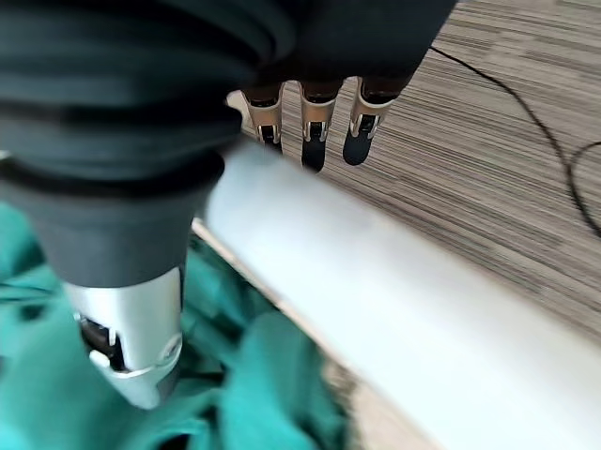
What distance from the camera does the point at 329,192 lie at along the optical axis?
0.076m

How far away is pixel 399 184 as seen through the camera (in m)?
0.628

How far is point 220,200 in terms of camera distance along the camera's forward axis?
8.4 centimetres

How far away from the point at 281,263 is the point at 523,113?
0.784m

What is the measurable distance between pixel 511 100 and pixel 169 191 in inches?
32.52

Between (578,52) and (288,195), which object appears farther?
(578,52)

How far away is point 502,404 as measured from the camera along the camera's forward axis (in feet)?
0.212

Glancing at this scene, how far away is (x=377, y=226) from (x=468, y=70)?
83.2cm

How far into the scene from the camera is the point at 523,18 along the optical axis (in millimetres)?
713

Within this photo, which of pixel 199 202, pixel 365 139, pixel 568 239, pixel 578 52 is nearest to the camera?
pixel 199 202

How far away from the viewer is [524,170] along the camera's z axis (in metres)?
0.576

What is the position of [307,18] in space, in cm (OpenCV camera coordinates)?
(0.4, -4.0, 5.4)

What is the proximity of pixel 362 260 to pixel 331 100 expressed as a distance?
100mm

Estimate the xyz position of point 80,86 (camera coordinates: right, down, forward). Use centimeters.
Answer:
(-2.8, -2.0, 4.0)

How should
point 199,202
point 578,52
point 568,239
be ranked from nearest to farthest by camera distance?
point 199,202 < point 568,239 < point 578,52

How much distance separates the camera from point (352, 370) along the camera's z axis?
3.34 inches

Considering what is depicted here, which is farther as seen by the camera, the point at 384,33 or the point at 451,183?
the point at 451,183

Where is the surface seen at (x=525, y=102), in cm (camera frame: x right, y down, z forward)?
(50.7, -28.9, 63.1)

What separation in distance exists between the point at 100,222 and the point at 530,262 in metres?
0.647

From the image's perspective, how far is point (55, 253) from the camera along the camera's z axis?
0.052m

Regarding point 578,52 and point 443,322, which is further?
point 578,52

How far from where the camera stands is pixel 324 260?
0.075 metres
